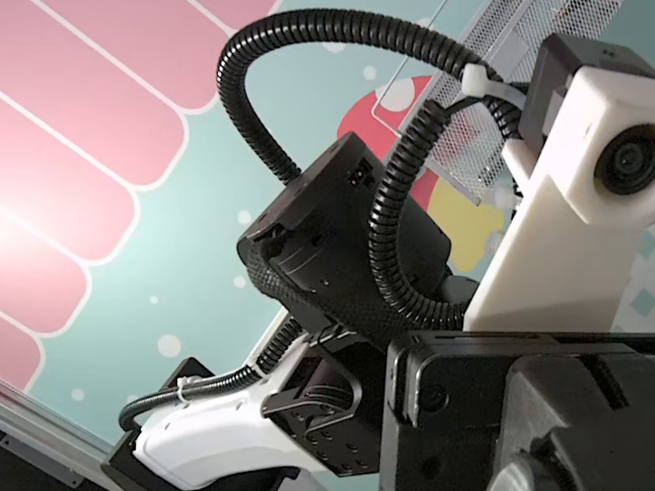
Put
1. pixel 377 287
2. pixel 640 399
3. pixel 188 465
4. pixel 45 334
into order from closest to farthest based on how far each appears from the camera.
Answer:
pixel 640 399 < pixel 377 287 < pixel 188 465 < pixel 45 334

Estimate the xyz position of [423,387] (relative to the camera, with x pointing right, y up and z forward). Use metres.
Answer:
(0.026, -0.036, 0.163)

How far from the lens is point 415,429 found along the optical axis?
167mm

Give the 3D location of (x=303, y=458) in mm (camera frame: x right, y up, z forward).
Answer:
(-11, -120, 377)

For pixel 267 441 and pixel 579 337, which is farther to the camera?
pixel 267 441

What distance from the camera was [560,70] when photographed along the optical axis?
0.506 ft

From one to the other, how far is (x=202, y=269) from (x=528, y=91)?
2.261ft

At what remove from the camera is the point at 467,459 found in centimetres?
17.0

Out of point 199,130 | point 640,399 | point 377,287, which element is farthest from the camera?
point 199,130

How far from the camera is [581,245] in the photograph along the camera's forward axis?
0.539 ft

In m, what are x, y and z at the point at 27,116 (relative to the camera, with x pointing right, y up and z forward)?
(-0.314, 0.129, 0.834)

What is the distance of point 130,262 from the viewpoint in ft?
2.752

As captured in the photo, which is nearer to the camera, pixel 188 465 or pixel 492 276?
pixel 492 276

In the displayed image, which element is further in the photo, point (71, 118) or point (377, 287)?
point (71, 118)

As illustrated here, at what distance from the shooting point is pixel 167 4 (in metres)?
0.795

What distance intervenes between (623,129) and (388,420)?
3.95 inches

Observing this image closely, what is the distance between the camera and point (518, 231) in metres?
0.164

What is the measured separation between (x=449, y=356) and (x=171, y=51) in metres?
0.705

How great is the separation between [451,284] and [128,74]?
650 millimetres

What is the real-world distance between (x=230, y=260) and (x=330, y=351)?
547 millimetres

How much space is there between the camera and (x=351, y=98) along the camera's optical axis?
77.2 cm

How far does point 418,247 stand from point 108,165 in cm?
65.4

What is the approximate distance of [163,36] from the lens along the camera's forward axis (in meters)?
0.800
